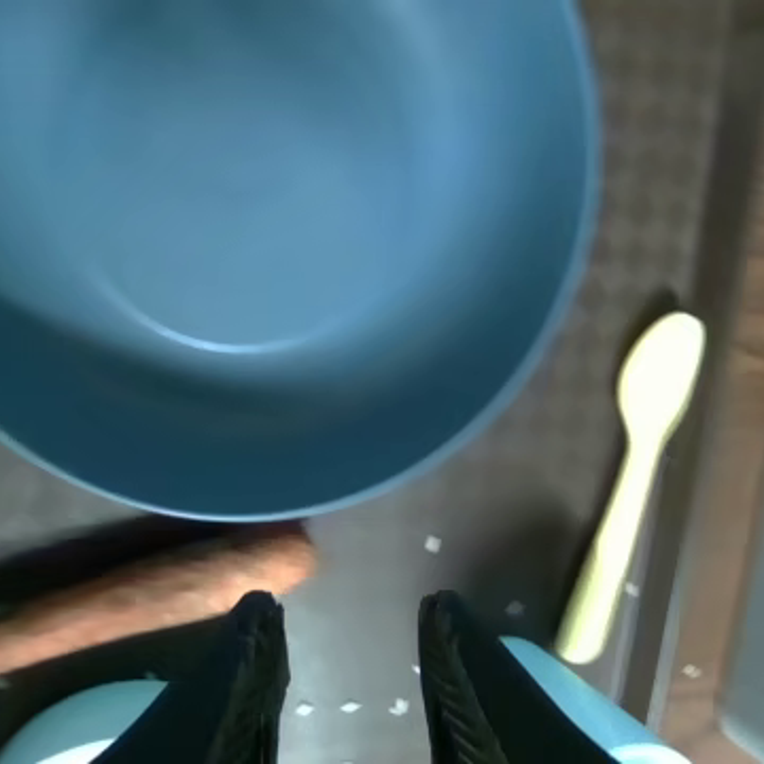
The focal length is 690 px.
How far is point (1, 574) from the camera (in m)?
0.233
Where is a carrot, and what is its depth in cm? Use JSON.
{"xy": [181, 586], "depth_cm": 22.8}
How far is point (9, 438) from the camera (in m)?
0.178
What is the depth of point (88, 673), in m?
0.249
